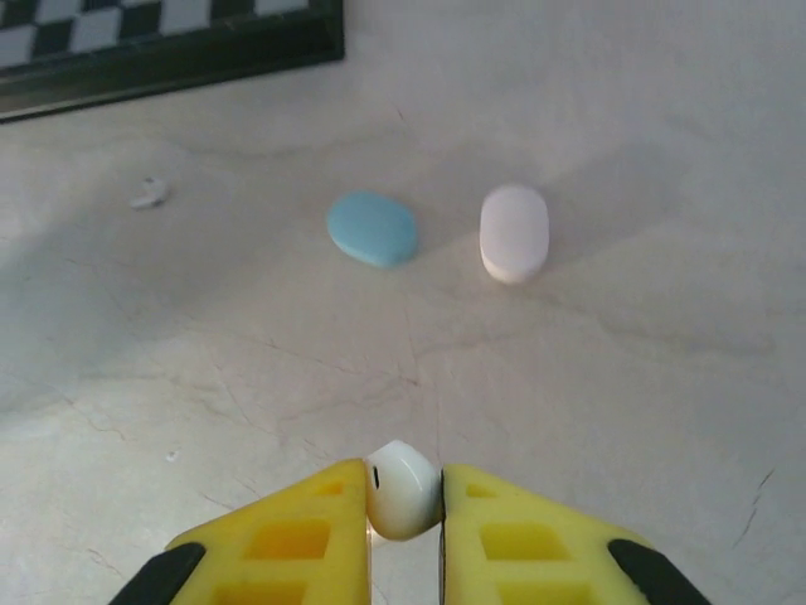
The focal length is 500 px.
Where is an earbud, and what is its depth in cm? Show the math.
Position in the image: (404, 485)
Edge pixels: (402, 442), (405, 539)
Size in the image = √((405 - 402)² + (539 - 442)²) = 97 px
Actual size ≈ 1.6 cm
Depth = focal length × actual size / size in the image = 500 × 1.6 / 97 = 8.2 cm
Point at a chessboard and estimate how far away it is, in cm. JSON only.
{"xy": [71, 53], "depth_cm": 39.5}
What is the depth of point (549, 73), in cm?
36.2
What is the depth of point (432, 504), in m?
0.083
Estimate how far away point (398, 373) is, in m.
0.304
